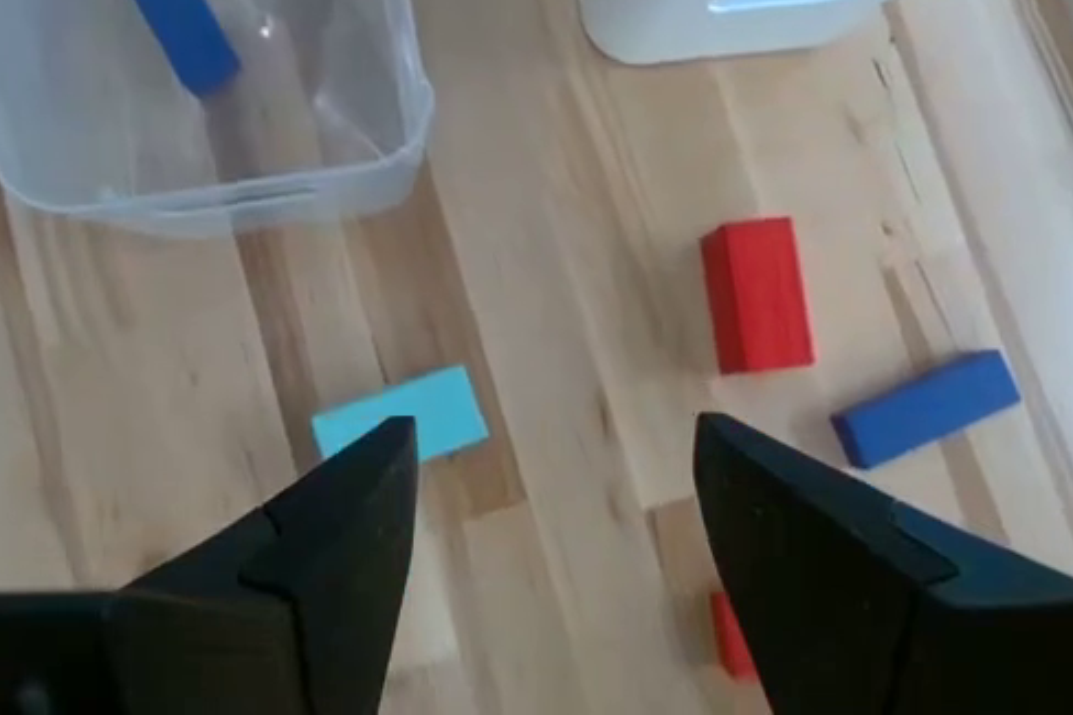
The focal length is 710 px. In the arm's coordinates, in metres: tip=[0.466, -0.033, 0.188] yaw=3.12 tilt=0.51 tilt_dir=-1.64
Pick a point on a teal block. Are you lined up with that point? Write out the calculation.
Teal block: at (432, 397)
Where the gripper would land: (512, 435)
Gap right in the image ≈ -0.031 m
Gap up in the image ≈ 0.014 m
Image right, in the arm's axes = (cos(yaw), sin(yaw)) = (cos(3.12), sin(3.12)) = (-1.000, 0.022)
Image up, in the arm's axes = (-sin(yaw), cos(yaw)) = (-0.022, -1.000)
Move = gap right × image right + gap up × image up = -0.031 × (-1.000, 0.022) + 0.014 × (-0.022, -1.000) = (0.031, -0.015) m
Target = tip + move = (0.466, -0.033) + (0.031, -0.015) = (0.497, -0.048) m
Distance to move = √(0.031² + (-0.015)²) = 0.034 m
Lined up (within 0.02 m)? 0.034 ≥ 0.02, so no
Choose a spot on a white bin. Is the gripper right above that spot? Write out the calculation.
White bin: at (155, 161)
Where the gripper would land: (512, 435)
Gap right in the image ≈ -0.152 m
Gap up in the image ≈ 0.114 m
Image right, in the arm's axes = (cos(yaw), sin(yaw)) = (cos(3.12), sin(3.12)) = (-1.000, 0.022)
Image up, in the arm's axes = (-sin(yaw), cos(yaw)) = (-0.022, -1.000)
Move = gap right × image right + gap up × image up = -0.152 × (-1.000, 0.022) + 0.114 × (-0.022, -1.000) = (0.149, -0.117) m
Target = tip + move = (0.466, -0.033) + (0.149, -0.117) = (0.615, -0.150) m
Distance to move = √(0.149² + (-0.117)²) = 0.189 m
Lined up (within 0.02 m)? 0.189 ≥ 0.02, so no
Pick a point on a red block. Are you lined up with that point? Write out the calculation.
Red block: at (750, 249)
Where the gripper would land: (512, 435)
Gap right in the image ≈ 0.093 m
Gap up in the image ≈ 0.073 m
Image right, in the arm's axes = (cos(yaw), sin(yaw)) = (cos(3.12), sin(3.12)) = (-1.000, 0.022)
Image up, in the arm's axes = (-sin(yaw), cos(yaw)) = (-0.022, -1.000)
Move = gap right × image right + gap up × image up = 0.093 × (-1.000, 0.022) + 0.073 × (-0.022, -1.000) = (-0.095, -0.071) m
Target = tip + move = (0.466, -0.033) + (-0.095, -0.071) = (0.371, -0.104) m
Distance to move = √((-0.095)² + (-0.071)²) = 0.119 m
Lined up (within 0.02 m)? 0.119 ≥ 0.02, so no
